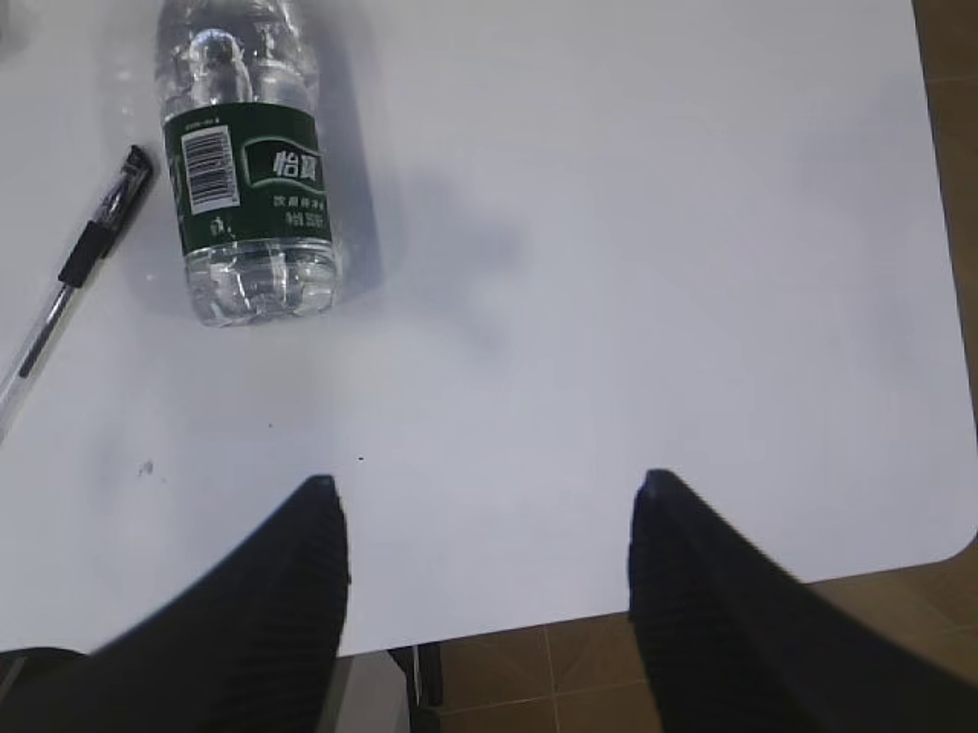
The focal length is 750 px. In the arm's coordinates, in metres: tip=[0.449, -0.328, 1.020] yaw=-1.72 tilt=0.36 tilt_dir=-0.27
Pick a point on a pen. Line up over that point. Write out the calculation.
Pen: pixel (130, 187)
Spot straight below the gripper: (451, 358)
Offset right in the picture ≈ -0.144 m
Offset up in the picture ≈ 0.078 m
Picture right, in the arm's axes = (cos(yaw), sin(yaw)) = (cos(-1.72), sin(-1.72)) = (-0.149, -0.989)
Picture up, in the arm's axes = (-sin(yaw), cos(yaw)) = (0.989, -0.149)
Move = offset right × picture right + offset up × picture up = -0.144 × (-0.149, -0.989) + 0.078 × (0.989, -0.149) = (0.099, 0.131) m
New position = tip + move = (0.449, -0.328) + (0.099, 0.131) = (0.548, -0.197) m
Length of the move = √(0.099² + 0.131²) = 0.164 m
Lined up already (within 0.02 m)? 0.164 ≥ 0.02, so no
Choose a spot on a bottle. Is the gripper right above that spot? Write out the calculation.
Bottle: pixel (236, 61)
Spot straight below the gripper: (451, 358)
Offset right in the picture ≈ -0.085 m
Offset up in the picture ≈ 0.122 m
Picture right, in the arm's axes = (cos(yaw), sin(yaw)) = (cos(-1.72), sin(-1.72)) = (-0.149, -0.989)
Picture up, in the arm's axes = (-sin(yaw), cos(yaw)) = (0.989, -0.149)
Move = offset right × picture right + offset up × picture up = -0.085 × (-0.149, -0.989) + 0.122 × (0.989, -0.149) = (0.133, 0.066) m
New position = tip + move = (0.449, -0.328) + (0.133, 0.066) = (0.582, -0.262) m
Length of the move = √(0.133² + 0.066²) = 0.148 m
Lined up (within 0.02 m)? 0.148 ≥ 0.02, so no
